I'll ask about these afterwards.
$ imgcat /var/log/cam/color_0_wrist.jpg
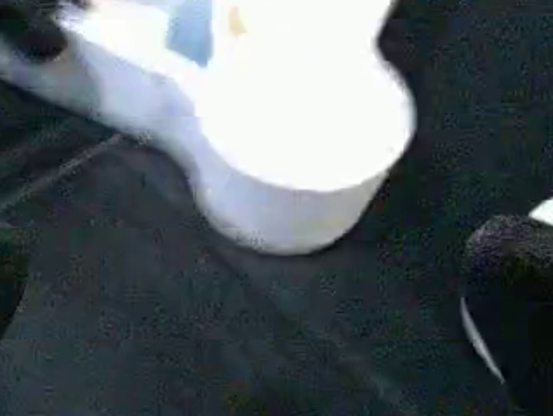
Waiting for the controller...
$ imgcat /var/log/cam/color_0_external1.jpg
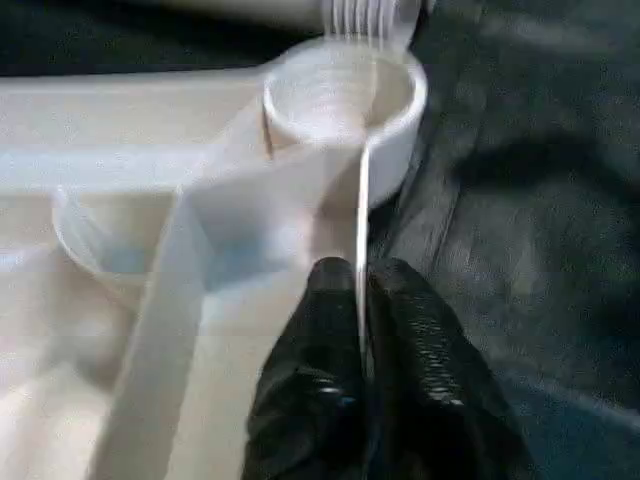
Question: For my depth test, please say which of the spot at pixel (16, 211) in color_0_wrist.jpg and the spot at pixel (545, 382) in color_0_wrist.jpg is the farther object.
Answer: the spot at pixel (16, 211) in color_0_wrist.jpg

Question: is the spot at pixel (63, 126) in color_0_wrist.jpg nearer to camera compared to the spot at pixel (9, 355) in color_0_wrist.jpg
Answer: no

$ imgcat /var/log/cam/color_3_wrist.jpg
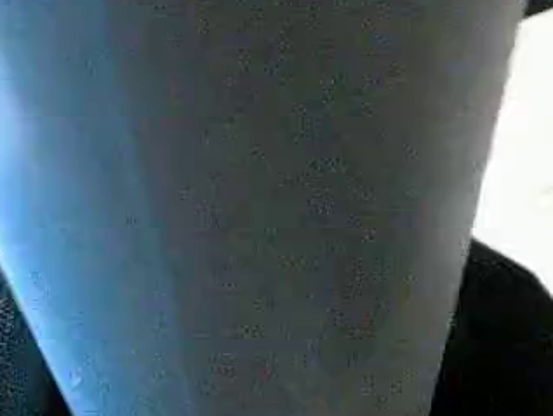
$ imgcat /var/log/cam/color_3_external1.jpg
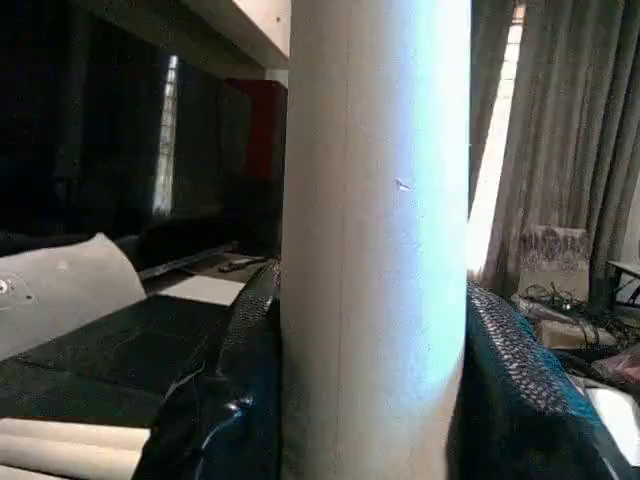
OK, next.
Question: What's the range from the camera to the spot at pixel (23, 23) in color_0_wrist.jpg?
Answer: 213 millimeters

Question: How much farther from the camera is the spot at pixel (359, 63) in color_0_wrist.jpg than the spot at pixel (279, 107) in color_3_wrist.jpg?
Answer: 203 millimeters

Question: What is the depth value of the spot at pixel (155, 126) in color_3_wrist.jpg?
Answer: 39 millimeters

